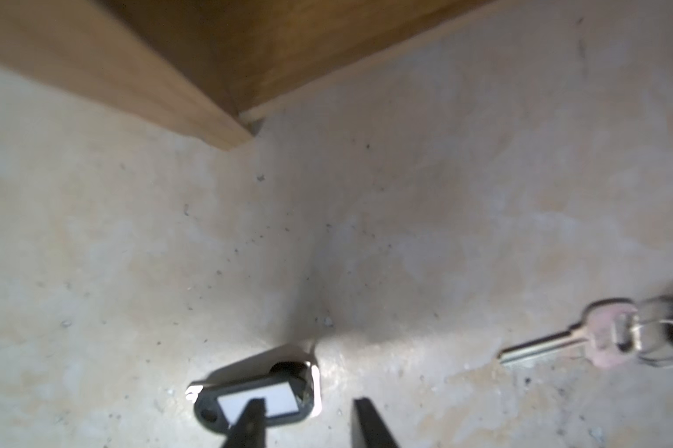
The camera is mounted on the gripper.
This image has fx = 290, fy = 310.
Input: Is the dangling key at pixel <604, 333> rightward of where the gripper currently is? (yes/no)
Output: yes
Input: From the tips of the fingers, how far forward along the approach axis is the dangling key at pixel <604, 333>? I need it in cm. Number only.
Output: 2.6
